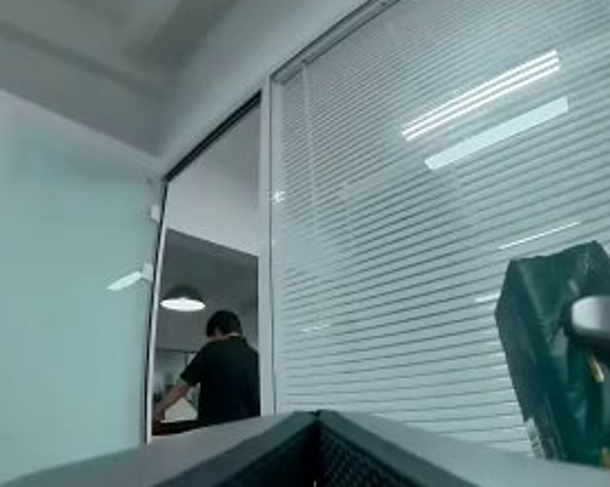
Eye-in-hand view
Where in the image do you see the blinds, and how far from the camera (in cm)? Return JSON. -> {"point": [537, 201], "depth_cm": 56.8}
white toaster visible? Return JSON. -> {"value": false}
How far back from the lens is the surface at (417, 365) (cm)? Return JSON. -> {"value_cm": 63.8}
